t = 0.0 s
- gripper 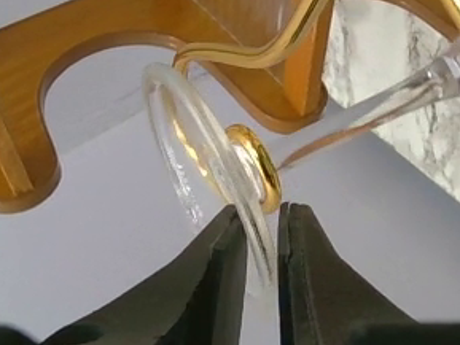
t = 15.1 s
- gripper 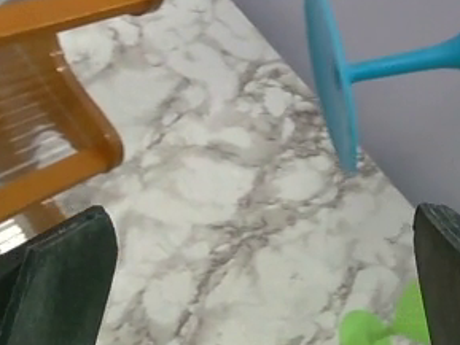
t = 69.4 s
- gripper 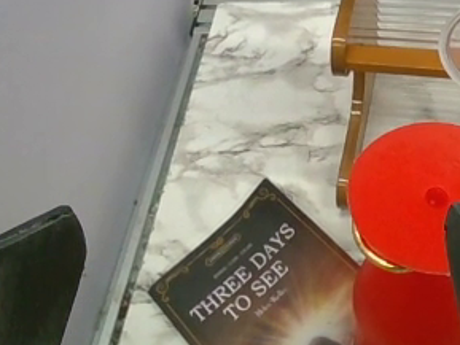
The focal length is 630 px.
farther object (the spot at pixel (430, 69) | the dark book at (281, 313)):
the dark book at (281, 313)
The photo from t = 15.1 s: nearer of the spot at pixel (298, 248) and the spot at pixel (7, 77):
the spot at pixel (7, 77)
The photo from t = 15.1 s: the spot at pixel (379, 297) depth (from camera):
751 mm
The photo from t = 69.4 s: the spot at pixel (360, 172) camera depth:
269 mm
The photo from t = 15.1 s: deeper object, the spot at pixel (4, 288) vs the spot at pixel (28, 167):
the spot at pixel (28, 167)
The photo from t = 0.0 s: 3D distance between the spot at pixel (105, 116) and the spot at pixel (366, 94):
259 mm
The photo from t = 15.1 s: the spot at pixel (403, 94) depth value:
834 mm
